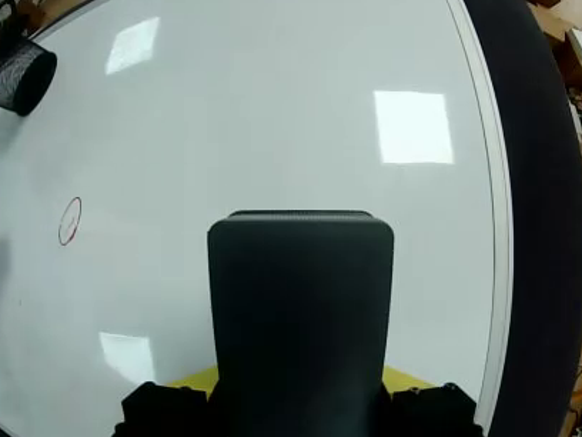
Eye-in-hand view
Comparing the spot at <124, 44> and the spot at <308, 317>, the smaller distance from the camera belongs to the spot at <308, 317>.
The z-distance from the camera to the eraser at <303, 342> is eight centimetres.
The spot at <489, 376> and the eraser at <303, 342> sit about eighteen centimetres from each other.
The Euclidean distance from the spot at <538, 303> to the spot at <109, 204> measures thirty-four centimetres.
